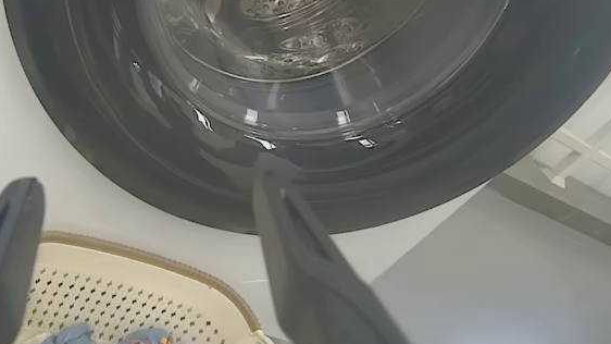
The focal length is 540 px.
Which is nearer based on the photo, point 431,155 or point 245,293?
point 431,155

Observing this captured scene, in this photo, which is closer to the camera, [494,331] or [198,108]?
[198,108]

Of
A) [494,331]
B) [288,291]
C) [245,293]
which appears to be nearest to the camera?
[288,291]

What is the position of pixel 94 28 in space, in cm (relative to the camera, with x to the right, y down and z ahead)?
(-15.3, -10.4, 36.7)

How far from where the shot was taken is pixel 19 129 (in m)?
0.433

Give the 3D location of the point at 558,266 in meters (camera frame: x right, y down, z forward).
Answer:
(0.620, 0.228, 1.601)

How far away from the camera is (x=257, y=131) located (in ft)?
1.663

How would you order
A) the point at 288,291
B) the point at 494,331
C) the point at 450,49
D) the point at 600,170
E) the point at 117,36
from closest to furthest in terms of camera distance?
the point at 288,291 < the point at 117,36 < the point at 450,49 < the point at 494,331 < the point at 600,170

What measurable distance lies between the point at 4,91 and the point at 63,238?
0.550 ft

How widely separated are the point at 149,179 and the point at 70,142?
7.8cm

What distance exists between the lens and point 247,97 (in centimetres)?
50.9

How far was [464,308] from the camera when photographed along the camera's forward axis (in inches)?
45.85

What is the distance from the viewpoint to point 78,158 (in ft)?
1.547

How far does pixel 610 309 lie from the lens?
1589 mm

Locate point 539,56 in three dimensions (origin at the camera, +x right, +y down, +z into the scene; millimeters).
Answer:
(182, -94, 476)

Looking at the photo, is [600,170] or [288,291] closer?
[288,291]

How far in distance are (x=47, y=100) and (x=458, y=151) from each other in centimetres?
35.7

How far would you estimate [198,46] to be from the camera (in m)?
0.461

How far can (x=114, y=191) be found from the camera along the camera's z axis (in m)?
0.510

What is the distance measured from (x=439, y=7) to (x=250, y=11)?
16.0cm

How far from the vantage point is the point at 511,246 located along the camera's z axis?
1.516m

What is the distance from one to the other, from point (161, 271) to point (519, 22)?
0.407 meters

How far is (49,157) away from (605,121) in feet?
5.370
